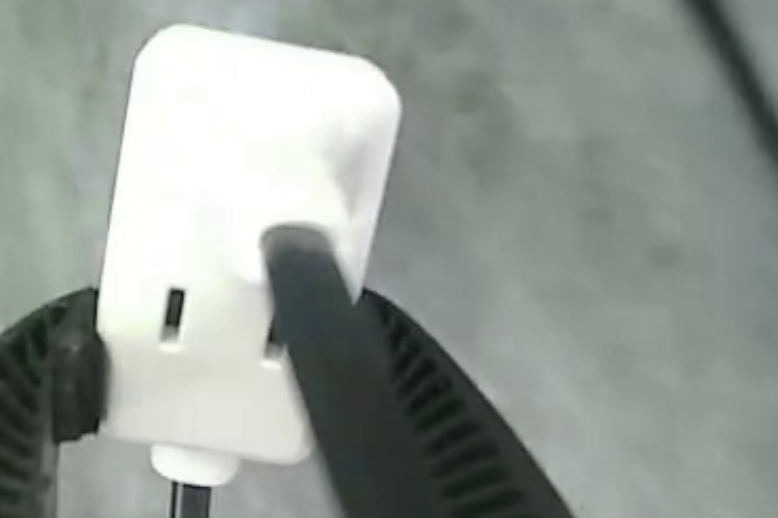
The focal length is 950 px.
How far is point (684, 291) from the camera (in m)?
0.165
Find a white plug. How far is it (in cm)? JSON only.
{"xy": [254, 135], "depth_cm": 10.9}
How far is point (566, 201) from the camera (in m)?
0.159
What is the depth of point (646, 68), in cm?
15.3
